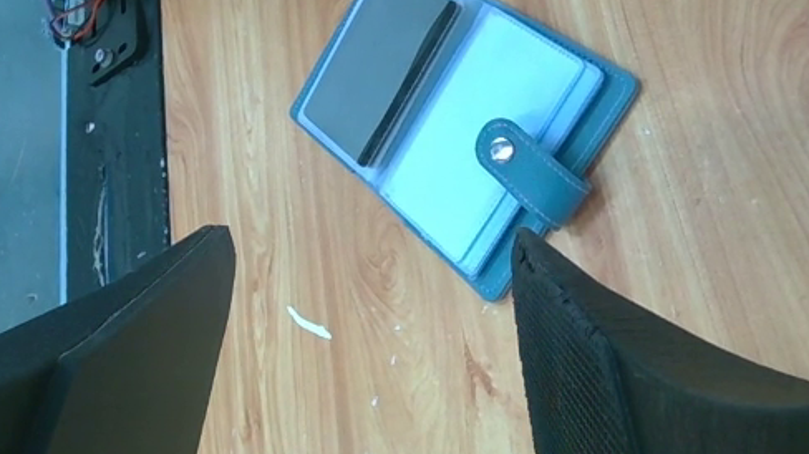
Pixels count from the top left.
Q: The dark grey card — how far ahead of the fingertips along the approach axis?
A) 4.8 inches B) 7.0 inches
A: B
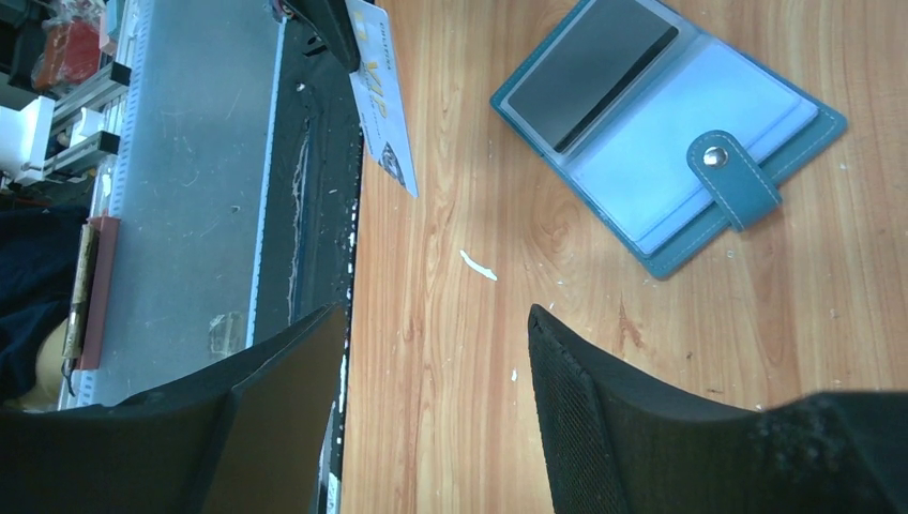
Q: The small white scrap near (481, 270) — how far ahead of the fingertips along the approach axis?
A) 4.0 inches B) 2.1 inches
A: A
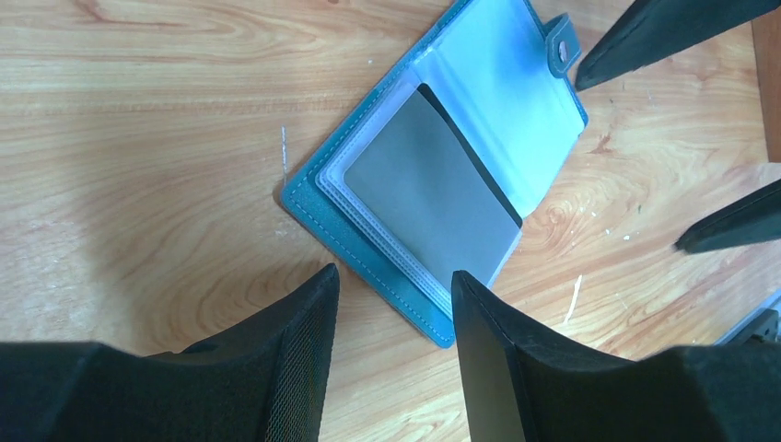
Q: The white-grey card — how far ahead of the fingertips along the approach axis?
A) 1.3 inches B) 2.0 inches
A: A
